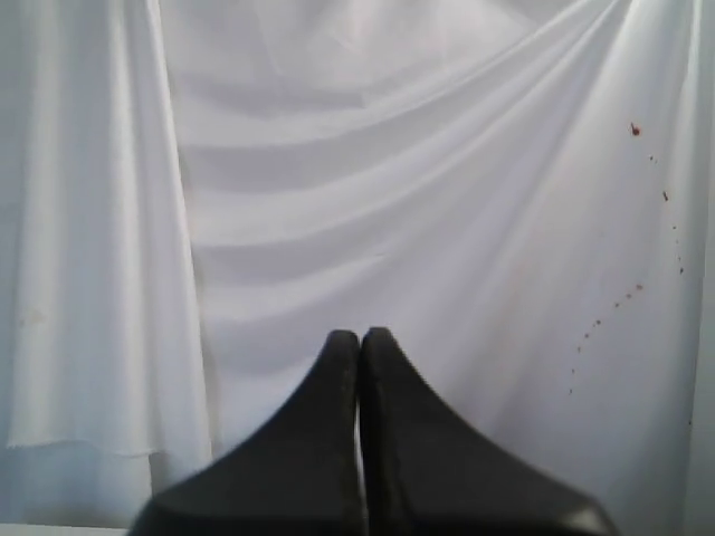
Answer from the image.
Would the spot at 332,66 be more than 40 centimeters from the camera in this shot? yes
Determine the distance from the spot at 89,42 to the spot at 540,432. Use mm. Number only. 883
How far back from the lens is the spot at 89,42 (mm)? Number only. 783
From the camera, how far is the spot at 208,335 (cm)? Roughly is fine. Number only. 86
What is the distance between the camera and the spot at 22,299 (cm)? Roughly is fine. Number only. 78
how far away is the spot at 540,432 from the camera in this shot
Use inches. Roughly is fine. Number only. 34
